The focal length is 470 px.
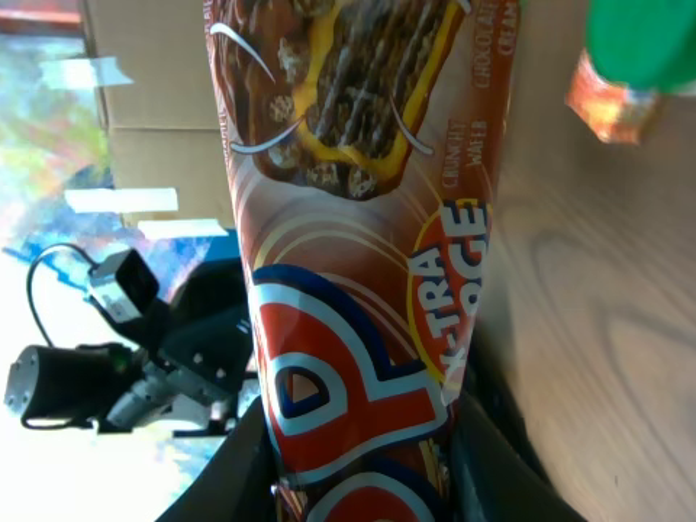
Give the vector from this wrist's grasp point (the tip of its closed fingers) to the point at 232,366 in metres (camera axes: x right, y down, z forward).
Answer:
(-0.086, 0.044, 0.257)

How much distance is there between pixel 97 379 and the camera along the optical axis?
0.384m

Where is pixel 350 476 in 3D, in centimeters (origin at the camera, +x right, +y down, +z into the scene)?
(0.0, 3.2, 7.0)

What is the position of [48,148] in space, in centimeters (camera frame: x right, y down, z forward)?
(-63.1, -23.7, 98.5)

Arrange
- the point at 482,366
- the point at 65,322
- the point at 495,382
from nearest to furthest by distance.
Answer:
the point at 495,382, the point at 482,366, the point at 65,322

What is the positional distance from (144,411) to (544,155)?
403mm

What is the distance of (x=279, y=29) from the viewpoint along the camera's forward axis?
0.059 metres

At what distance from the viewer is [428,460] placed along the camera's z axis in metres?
0.072

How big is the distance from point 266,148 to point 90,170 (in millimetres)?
1105

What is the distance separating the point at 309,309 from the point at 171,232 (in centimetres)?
108.3

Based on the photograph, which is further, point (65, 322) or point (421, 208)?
point (65, 322)

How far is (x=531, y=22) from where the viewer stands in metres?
0.418

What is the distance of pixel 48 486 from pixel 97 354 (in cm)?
132.7

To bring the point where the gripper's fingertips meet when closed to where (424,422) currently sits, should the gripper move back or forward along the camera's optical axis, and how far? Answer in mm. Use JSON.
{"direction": "back", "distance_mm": 25}

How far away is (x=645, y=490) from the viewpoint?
0.281 m

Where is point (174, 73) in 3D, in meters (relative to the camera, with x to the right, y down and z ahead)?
(-0.340, -0.369, 0.919)

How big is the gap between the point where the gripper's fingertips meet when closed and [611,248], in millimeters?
281

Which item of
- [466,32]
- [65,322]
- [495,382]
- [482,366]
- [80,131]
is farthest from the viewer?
[65,322]

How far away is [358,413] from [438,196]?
0.033m

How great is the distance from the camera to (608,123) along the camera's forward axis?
275 mm

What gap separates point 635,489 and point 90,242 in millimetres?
1118

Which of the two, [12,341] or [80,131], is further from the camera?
[12,341]

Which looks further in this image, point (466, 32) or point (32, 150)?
point (32, 150)

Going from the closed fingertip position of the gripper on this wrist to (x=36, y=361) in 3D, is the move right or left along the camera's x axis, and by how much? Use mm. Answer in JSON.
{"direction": "left", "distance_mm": 238}

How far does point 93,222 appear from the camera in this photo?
105.9cm

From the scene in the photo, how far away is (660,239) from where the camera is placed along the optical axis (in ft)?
0.874

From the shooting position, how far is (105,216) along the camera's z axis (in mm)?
1052
